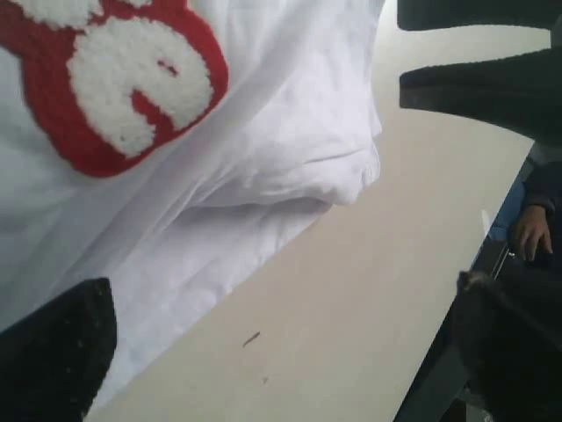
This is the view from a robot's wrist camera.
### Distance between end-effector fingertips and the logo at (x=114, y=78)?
Close to 8.6 cm.

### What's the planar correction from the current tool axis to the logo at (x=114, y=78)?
The gripper should go 5.2 cm left and 5.7 cm up.

